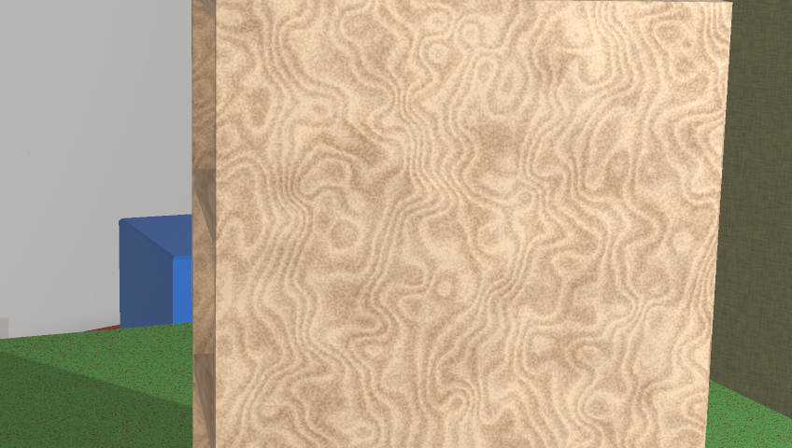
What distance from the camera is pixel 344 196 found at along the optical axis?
1.016 m

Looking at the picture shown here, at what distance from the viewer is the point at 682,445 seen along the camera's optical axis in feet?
3.575

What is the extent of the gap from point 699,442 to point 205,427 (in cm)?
38.3

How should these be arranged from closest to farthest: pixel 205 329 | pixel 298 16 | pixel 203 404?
pixel 298 16, pixel 203 404, pixel 205 329

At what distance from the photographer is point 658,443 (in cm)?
108.6

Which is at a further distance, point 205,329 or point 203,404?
point 205,329

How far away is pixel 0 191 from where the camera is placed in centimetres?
430.0

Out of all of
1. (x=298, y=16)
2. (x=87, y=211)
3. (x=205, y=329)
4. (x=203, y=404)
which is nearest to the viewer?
(x=298, y=16)

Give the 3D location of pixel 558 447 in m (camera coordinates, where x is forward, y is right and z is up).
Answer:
(1.074, 0.104, -0.143)

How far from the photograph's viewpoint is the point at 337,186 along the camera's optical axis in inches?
39.93

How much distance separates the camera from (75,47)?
4.385 m

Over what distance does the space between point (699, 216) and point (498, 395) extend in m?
0.170

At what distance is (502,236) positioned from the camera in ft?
3.410

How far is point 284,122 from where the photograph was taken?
100.1 centimetres

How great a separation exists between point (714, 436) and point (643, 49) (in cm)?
63.7

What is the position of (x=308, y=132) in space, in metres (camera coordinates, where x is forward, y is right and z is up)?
(1.004, -0.052, 0.055)

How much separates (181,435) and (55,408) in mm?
148

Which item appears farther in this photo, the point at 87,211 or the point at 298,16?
the point at 87,211

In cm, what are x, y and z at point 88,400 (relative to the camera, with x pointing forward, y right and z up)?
(163.4, -29.9, -17.2)

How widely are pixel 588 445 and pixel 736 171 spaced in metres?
2.939

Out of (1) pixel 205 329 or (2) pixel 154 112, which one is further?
(2) pixel 154 112

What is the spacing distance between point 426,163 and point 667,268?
17.1 cm

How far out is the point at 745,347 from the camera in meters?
3.969
